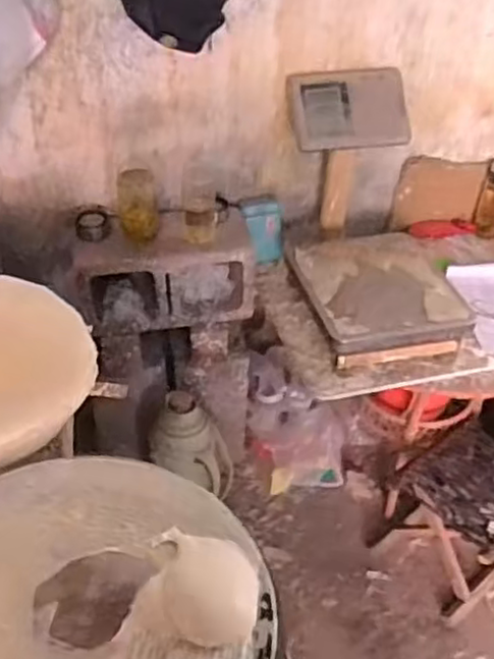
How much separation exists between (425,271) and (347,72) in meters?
0.466

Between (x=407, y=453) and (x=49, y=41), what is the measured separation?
3.966 feet

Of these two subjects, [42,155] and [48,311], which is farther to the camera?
[42,155]

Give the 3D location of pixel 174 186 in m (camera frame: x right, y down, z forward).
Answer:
(-0.171, -0.330, 1.607)

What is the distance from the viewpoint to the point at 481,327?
1.529m

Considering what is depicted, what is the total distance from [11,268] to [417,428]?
1060 millimetres

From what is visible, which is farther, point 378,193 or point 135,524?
point 378,193

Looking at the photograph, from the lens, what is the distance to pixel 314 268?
1523 mm

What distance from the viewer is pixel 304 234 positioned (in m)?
1.782

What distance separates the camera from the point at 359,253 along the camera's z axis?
5.223 ft

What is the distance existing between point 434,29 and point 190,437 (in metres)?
1.041

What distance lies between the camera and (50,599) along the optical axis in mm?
647

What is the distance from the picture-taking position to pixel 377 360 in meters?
1.385

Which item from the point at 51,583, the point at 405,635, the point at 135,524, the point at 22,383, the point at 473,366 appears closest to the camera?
the point at 51,583

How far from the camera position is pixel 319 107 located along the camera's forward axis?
1507 millimetres

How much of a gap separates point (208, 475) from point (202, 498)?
2.738 feet

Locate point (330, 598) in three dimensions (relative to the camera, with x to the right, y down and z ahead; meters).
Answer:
(0.208, 0.676, 1.700)

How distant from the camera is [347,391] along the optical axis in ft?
4.482

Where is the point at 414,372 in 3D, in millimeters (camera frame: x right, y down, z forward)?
(340, 91, 1434)

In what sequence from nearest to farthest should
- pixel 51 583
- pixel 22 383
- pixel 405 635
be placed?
1. pixel 51 583
2. pixel 22 383
3. pixel 405 635

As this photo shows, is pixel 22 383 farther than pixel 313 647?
No

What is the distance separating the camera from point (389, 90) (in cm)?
149.4

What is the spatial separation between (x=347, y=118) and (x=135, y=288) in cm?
59.6
